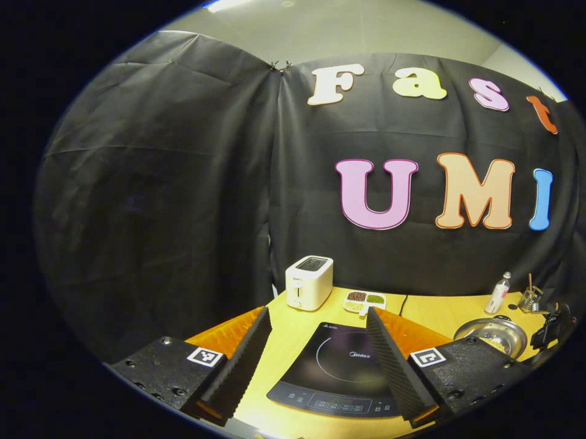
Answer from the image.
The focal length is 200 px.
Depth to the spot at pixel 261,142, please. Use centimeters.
Somewhere near 83.4 centimeters.

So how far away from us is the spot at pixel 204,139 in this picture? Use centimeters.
The depth is 59.4 centimeters.

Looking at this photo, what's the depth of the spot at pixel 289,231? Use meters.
Somewhere near 0.915 meters.

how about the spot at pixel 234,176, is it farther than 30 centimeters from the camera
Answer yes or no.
yes

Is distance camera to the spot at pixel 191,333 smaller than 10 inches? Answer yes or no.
no

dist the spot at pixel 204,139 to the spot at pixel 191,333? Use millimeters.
approx 823 millimeters

